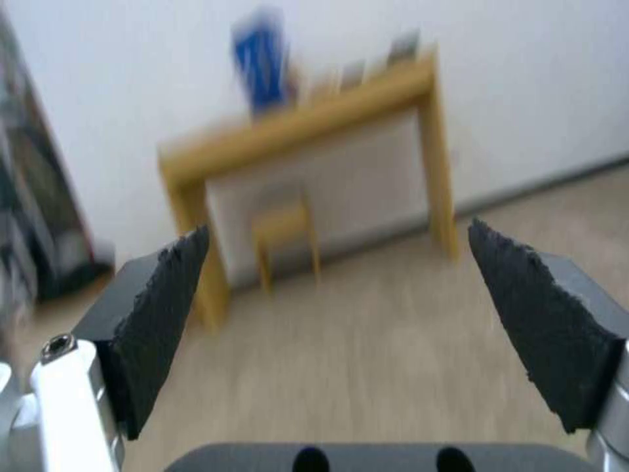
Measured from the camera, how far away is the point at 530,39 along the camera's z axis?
178.4 centimetres

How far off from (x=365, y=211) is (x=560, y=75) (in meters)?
1.244

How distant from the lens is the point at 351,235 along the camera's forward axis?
210.9 centimetres

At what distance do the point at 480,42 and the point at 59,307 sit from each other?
7.521ft

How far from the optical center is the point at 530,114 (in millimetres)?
1869

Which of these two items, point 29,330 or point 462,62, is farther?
point 462,62

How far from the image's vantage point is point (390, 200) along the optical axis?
205.4 centimetres

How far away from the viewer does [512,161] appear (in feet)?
6.329

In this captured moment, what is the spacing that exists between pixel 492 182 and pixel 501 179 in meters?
0.054

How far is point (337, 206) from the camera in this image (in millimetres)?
2085

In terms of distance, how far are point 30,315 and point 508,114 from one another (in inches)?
97.92

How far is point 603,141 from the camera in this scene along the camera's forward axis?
1865 mm

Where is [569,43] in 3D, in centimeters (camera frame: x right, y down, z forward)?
(142.2, -80.8, 177.8)

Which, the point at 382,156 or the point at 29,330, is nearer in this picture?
the point at 29,330

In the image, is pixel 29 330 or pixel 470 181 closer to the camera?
pixel 29 330

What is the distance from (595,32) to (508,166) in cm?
66.1

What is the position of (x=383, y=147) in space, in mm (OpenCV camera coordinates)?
(427, -418, 1991)

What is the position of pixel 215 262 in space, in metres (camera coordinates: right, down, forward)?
(-0.593, 0.116, 1.897)

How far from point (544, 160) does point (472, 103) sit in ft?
1.674

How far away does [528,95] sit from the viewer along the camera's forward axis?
6.065ft

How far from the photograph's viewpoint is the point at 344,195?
6.781ft
